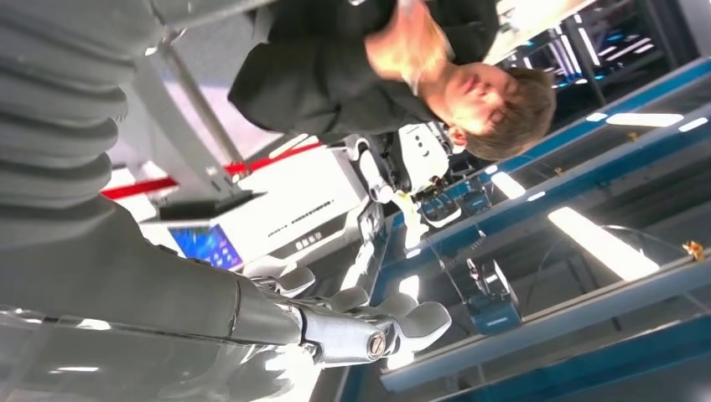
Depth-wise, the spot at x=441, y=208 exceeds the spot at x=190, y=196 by 0.88 meters.
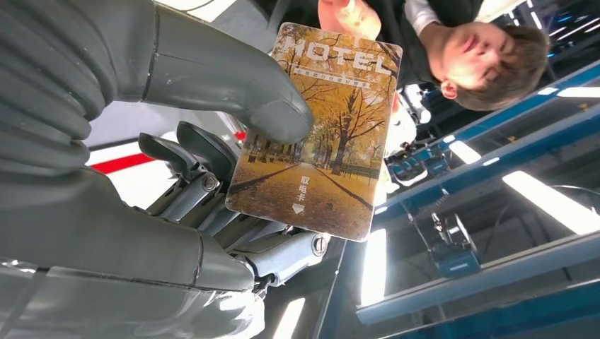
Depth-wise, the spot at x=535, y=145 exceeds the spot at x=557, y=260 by 1.74 meters.
